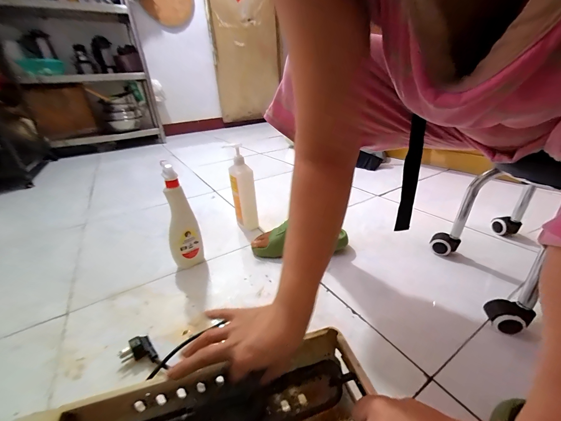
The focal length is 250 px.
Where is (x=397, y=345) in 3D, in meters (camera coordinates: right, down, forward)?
(0.198, 0.229, 0.419)

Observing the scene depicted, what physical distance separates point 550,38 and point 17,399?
69.8cm

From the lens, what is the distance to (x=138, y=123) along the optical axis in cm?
216.7

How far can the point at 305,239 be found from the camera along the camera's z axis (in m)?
0.321

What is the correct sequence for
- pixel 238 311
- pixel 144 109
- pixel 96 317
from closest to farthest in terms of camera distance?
pixel 238 311
pixel 96 317
pixel 144 109

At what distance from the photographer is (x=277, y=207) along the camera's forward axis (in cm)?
115.8

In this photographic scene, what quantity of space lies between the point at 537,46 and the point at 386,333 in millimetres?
432

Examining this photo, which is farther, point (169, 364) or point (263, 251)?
point (263, 251)

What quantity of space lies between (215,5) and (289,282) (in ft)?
9.143

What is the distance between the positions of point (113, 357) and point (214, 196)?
68.6cm

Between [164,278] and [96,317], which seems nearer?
[96,317]

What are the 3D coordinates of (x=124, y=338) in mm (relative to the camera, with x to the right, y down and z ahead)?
(-287, 236, 457)

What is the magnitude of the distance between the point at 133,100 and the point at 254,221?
2.085m

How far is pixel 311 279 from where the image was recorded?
0.308 m

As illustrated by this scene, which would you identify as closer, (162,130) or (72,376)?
(72,376)

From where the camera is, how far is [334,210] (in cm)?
32.1

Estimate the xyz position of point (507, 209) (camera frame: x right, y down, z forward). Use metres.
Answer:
(0.587, -0.003, 0.643)

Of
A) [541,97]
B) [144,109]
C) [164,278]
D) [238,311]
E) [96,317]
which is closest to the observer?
[541,97]

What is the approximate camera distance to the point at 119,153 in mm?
1890

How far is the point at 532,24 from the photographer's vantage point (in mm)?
144

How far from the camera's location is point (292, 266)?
12.49 inches

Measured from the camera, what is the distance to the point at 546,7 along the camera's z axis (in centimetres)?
13.6

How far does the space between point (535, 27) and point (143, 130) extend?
250.6 centimetres
